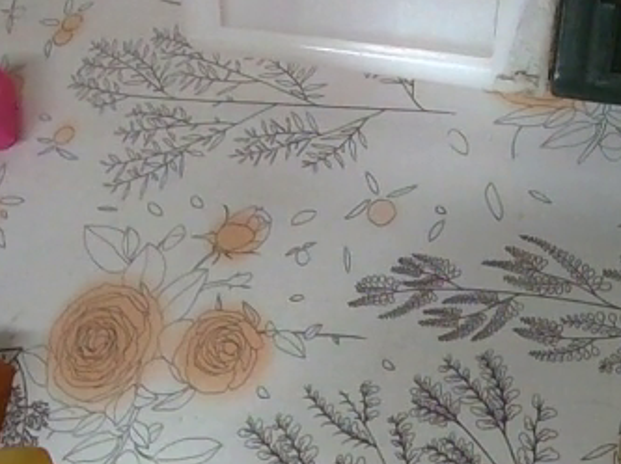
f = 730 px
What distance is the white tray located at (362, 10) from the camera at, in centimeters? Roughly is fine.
About 21 centimeters.

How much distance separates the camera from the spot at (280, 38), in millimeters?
About 230 millimeters.

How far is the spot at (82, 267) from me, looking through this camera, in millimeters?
About 254 millimeters.

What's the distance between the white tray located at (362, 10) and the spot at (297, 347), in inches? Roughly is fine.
About 4 inches.

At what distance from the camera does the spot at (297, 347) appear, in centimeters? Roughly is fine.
About 22 centimeters.

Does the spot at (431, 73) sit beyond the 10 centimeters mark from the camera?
Yep.

